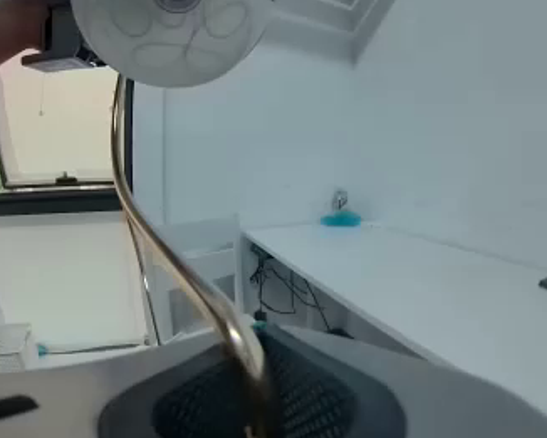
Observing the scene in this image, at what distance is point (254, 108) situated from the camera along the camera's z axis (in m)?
0.951

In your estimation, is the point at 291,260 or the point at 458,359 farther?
the point at 291,260

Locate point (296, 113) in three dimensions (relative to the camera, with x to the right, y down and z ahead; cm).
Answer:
(10.1, -45.3, 103.4)

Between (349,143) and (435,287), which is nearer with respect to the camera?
(435,287)

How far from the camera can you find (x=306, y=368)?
0.080 meters

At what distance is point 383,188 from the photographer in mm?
958

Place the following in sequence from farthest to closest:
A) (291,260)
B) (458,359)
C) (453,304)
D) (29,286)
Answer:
(29,286) > (291,260) > (453,304) > (458,359)

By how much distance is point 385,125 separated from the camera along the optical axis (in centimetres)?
91.1

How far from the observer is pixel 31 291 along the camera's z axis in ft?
2.682

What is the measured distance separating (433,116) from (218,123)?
0.761m

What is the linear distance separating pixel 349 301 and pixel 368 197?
661 millimetres

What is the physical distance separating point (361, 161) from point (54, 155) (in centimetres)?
130.9

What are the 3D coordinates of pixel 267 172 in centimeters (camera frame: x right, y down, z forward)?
(-2.3, -19.2, 102.0)

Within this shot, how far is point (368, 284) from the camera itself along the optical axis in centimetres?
53.2

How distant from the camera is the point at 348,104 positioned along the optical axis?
3.483ft

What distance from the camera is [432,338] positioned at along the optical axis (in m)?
0.346

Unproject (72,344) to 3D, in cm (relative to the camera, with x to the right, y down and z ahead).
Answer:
(-91.7, 60.0, 91.5)

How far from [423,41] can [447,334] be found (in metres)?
0.905

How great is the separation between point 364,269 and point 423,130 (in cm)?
54.0

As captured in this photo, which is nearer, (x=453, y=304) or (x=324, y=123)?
(x=453, y=304)

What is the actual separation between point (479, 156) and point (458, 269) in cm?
34.3

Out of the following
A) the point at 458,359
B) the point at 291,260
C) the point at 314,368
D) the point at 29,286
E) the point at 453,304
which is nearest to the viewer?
the point at 314,368

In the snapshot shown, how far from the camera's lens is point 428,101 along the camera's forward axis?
740 mm
